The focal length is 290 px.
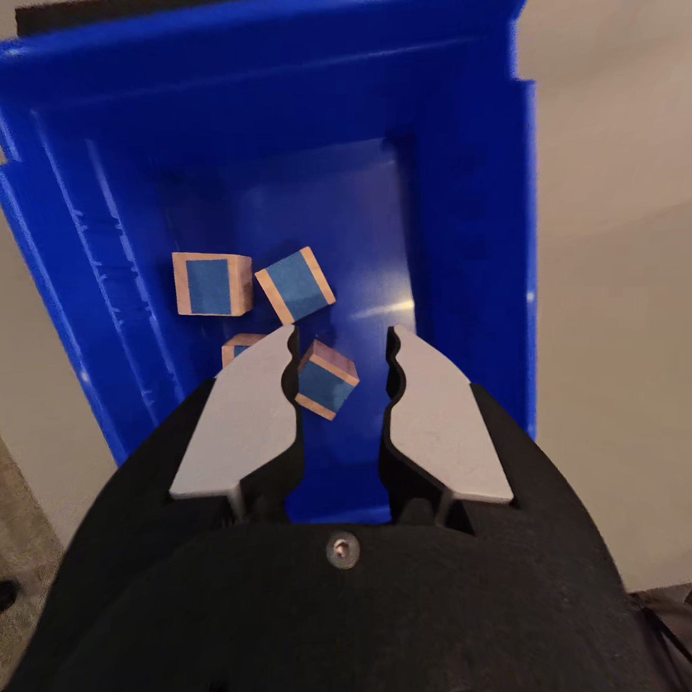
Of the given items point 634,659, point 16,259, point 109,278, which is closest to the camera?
point 634,659

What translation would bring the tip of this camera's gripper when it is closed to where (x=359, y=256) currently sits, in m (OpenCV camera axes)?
(0.012, -0.061, 0.078)

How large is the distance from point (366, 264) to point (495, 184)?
0.103 m

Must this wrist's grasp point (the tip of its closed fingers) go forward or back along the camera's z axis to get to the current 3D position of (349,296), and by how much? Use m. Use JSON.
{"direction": "forward", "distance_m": 0.085}

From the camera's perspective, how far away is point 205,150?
0.586ft

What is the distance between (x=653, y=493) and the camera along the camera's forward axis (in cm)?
30.5

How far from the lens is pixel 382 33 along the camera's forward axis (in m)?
0.118

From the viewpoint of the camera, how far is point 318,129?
0.584ft

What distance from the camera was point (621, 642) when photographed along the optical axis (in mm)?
43

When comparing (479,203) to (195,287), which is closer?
(479,203)

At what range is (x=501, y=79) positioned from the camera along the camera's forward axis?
124mm

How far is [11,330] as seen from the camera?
22.0cm

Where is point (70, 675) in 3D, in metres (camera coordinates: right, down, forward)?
(-0.035, 0.042, 0.037)

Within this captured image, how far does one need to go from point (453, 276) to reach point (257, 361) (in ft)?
0.485

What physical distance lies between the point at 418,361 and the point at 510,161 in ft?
0.336

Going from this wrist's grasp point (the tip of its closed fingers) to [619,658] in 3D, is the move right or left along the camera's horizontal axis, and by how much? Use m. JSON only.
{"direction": "right", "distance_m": 0.040}

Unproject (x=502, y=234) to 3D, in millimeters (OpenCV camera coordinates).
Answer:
(77, -55, 143)

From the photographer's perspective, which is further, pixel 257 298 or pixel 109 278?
pixel 257 298

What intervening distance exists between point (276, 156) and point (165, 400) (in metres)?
0.177

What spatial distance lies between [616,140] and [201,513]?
1.089ft

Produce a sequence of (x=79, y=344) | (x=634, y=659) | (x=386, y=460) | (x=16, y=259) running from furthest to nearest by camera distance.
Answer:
(x=16, y=259)
(x=79, y=344)
(x=386, y=460)
(x=634, y=659)

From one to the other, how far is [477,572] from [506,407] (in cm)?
14.2

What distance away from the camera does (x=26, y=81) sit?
109 mm

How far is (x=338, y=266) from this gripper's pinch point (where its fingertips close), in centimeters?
9.5

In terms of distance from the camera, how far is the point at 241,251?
0.706ft

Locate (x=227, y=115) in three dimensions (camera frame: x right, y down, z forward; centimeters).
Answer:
(-6.1, -12.0, 15.1)
